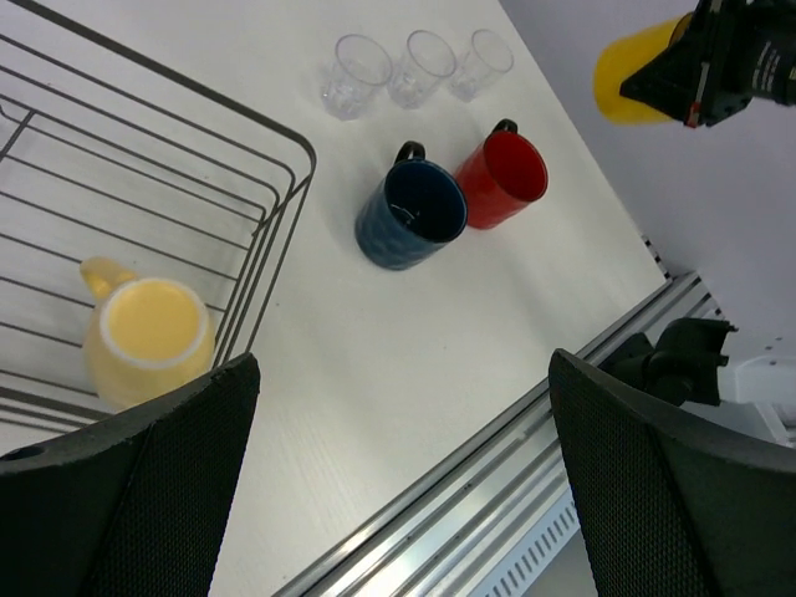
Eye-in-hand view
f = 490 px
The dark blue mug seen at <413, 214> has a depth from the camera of 530 millimeters.
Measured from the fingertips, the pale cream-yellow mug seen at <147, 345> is 189 millimeters away.
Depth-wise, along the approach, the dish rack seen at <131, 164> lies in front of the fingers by 280 millimeters.
